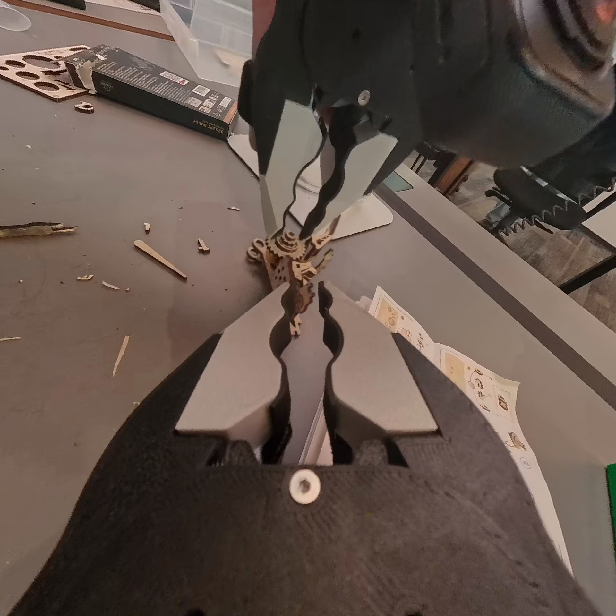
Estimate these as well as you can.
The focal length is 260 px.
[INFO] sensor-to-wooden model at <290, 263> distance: 20 cm
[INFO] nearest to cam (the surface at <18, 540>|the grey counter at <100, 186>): the surface at <18, 540>
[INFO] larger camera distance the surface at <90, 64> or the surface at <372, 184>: the surface at <90, 64>
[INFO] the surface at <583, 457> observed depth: 24 cm
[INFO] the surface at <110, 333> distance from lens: 17 cm
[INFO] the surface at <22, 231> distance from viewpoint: 18 cm
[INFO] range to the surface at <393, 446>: 6 cm
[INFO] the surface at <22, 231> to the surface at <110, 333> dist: 10 cm
